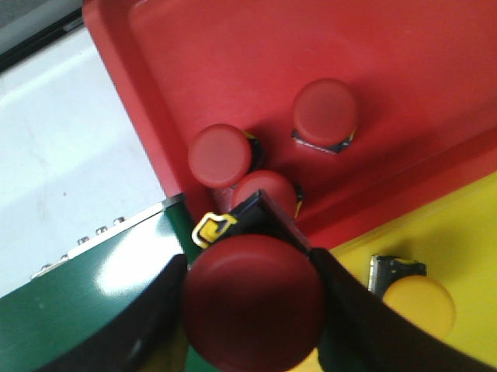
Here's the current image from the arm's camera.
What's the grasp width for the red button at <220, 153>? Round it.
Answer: 4 cm
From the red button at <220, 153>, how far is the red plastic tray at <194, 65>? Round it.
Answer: 12 cm
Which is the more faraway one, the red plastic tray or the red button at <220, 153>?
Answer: the red plastic tray
